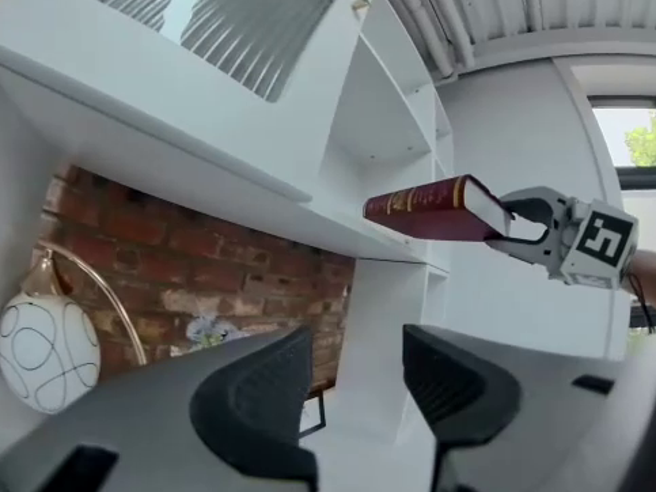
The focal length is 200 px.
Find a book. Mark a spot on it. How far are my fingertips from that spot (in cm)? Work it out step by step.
Where the fingertips would meet: at (372, 320), depth ≈ 11.0 cm
Book: at (457, 207), depth ≈ 22.0 cm
Forward = object depth - fingertip depth = 22.0 - 11.0 = 11.0 cm
Right of the fingertips ≈ 10.4 cm
Down from the fingertips ≈ -7.5 cm
Straight-line distance = √(forward² + right² + down²) = √(11.0² + 10.4² + (-7.5)²) = 16.9 cm
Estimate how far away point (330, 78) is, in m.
0.19
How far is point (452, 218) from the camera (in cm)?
24.7
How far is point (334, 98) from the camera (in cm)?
19.5
